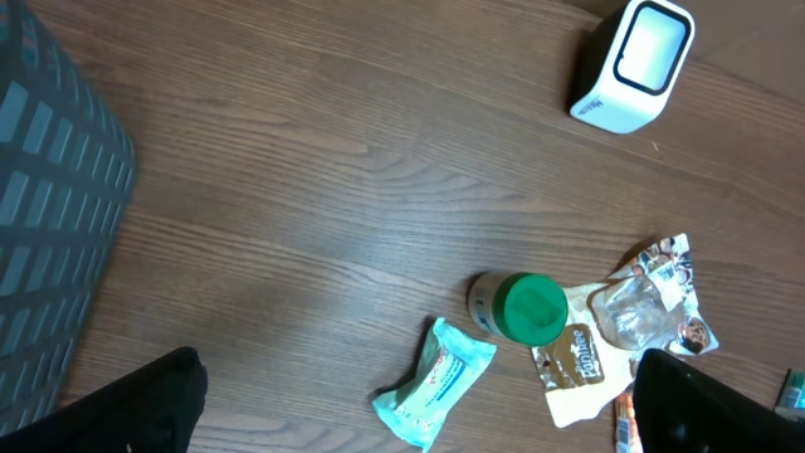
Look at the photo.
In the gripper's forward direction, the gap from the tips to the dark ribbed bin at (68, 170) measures 17 cm.
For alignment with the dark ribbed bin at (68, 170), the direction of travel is left.
